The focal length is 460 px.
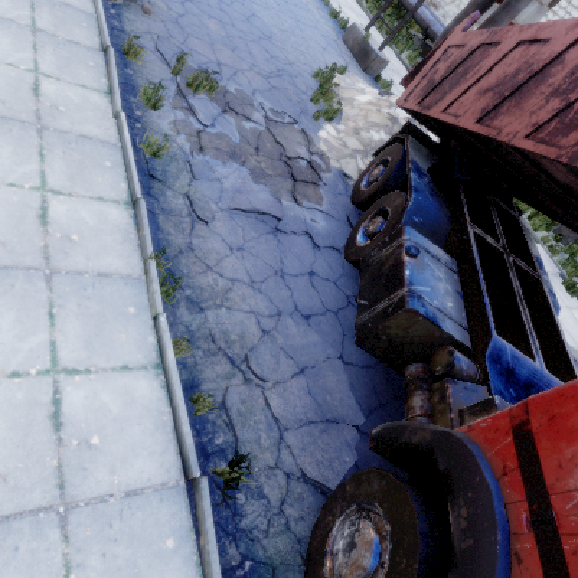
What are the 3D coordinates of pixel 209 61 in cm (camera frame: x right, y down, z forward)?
(-150, -430, 819)

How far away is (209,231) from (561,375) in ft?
14.2

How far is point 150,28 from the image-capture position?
7549mm

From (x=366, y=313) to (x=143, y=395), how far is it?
2484 mm

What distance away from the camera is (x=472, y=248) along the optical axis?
5.91 metres

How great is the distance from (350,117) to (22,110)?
7.19 m

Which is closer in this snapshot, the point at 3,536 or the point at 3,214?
the point at 3,536

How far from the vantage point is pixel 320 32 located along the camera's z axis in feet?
43.6

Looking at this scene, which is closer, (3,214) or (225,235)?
(3,214)

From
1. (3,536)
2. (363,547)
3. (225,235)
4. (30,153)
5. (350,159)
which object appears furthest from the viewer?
(350,159)

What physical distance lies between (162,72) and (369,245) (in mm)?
4300

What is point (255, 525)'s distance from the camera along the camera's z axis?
13.7 ft

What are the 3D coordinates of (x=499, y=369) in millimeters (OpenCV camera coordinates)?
(1971, 742, 4865)

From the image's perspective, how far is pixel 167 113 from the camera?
6.52m

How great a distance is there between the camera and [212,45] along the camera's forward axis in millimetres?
8626

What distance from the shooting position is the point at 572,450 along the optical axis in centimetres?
288

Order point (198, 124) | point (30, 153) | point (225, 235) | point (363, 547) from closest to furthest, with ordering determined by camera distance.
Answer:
point (363, 547) → point (30, 153) → point (225, 235) → point (198, 124)

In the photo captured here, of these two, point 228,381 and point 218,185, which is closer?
point 228,381

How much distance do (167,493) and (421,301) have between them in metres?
2.93

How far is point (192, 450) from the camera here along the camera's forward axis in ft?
13.0

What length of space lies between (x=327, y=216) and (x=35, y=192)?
180 inches

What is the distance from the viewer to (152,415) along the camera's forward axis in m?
4.03

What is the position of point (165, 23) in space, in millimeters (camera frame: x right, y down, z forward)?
(-2316, -4960, 7945)
